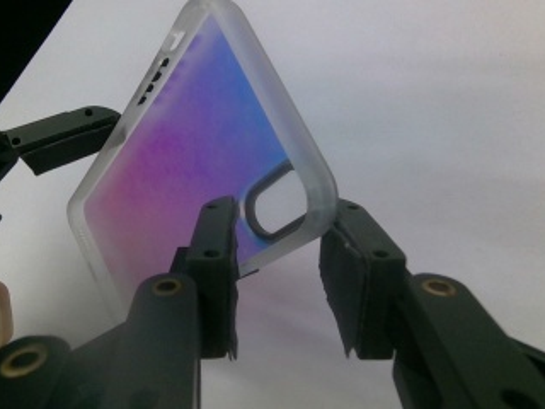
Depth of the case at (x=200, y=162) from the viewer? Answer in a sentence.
I'd say 12.1 cm.
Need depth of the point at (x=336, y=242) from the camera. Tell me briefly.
About 8.8 cm from the camera.
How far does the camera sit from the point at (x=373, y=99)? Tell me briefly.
Estimated at 22.7 cm.
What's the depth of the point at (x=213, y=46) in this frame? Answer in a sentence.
It's about 10.4 cm away.
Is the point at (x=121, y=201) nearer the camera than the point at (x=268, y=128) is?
no
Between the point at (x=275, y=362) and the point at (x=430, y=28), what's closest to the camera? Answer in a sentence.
It's the point at (x=275, y=362).
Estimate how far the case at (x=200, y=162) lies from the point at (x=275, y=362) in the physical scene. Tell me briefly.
Estimated: 11.9 cm.
